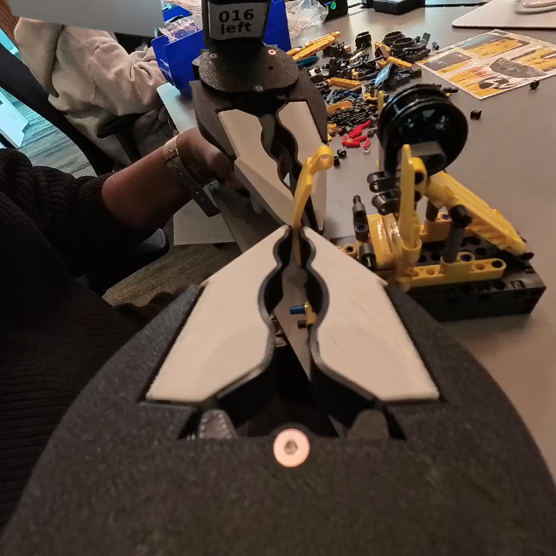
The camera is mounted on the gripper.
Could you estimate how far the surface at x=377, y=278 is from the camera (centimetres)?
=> Maybe 9.7 centimetres.
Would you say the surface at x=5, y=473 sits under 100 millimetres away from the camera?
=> no
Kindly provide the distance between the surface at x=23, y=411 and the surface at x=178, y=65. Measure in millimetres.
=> That's roughly 657 millimetres.
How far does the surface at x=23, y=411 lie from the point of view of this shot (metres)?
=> Depth: 0.209 metres.
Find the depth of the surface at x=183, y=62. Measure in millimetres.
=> 604 millimetres from the camera.
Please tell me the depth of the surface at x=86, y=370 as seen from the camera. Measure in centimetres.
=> It's about 24.8 centimetres away.
